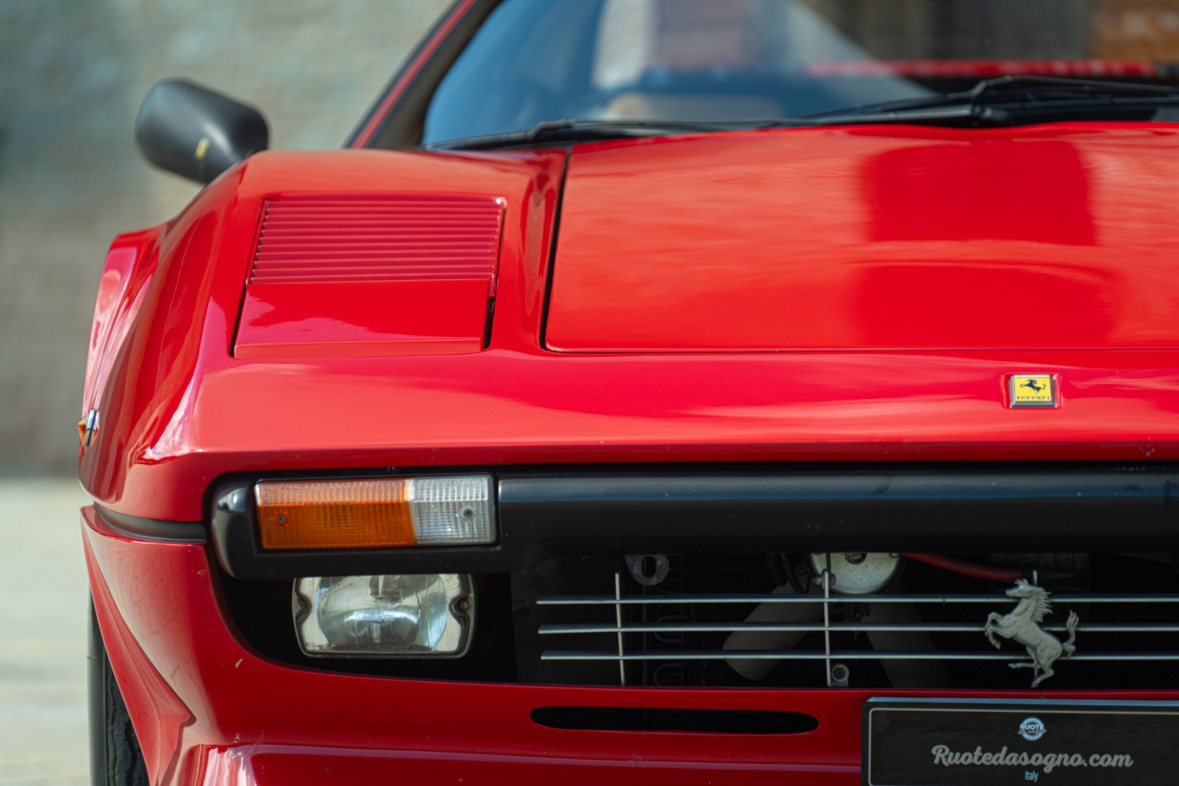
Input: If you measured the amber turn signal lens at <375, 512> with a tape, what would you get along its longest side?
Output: 19 centimeters
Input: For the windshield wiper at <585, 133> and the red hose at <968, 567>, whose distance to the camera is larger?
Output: the windshield wiper
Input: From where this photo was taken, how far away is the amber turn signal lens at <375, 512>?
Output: 152 centimeters
